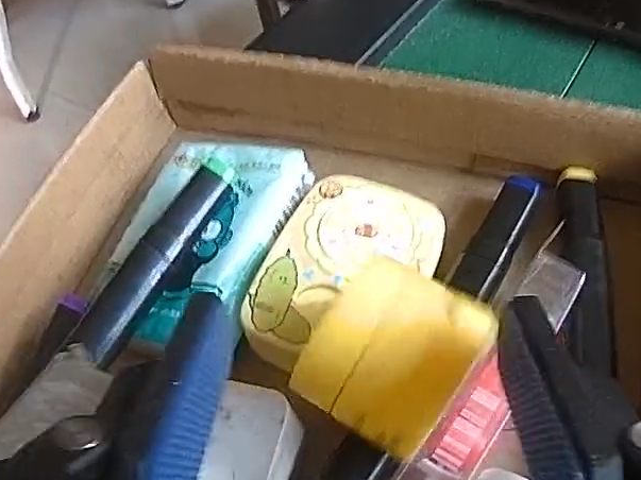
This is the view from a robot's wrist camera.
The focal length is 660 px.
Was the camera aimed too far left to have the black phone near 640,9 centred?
Yes
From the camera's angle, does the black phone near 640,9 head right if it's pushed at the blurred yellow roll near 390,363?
No
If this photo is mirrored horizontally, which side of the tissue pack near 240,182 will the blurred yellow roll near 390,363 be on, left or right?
Left
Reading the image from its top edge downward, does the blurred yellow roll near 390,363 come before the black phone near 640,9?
No
